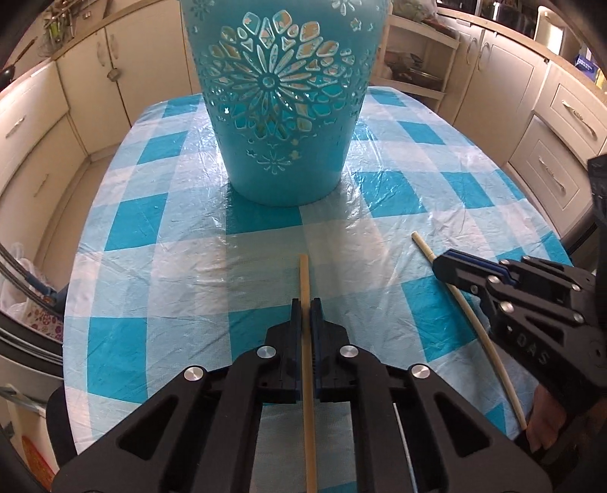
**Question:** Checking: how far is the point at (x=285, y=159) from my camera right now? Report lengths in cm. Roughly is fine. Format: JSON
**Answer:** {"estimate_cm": 14}

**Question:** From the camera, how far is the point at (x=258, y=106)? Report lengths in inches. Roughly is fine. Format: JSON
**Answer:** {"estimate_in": 4}

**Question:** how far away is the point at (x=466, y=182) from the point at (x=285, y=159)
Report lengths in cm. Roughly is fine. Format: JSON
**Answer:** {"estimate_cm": 22}

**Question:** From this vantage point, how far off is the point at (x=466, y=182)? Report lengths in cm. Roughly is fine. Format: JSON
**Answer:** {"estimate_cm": 21}

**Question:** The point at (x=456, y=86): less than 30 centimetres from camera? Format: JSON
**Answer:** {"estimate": false}

